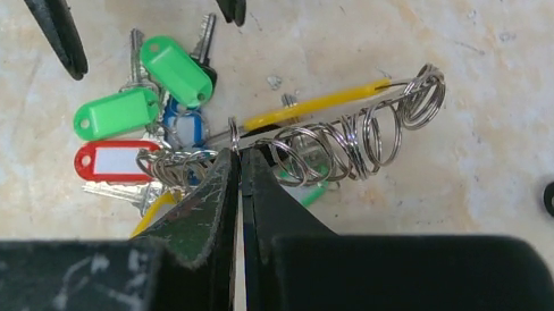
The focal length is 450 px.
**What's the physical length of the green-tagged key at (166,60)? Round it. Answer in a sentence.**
It's 5 centimetres long.

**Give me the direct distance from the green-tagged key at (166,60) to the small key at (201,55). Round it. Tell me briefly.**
About 2 centimetres apart.

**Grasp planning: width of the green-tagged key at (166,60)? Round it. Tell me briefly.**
roughly 2 centimetres

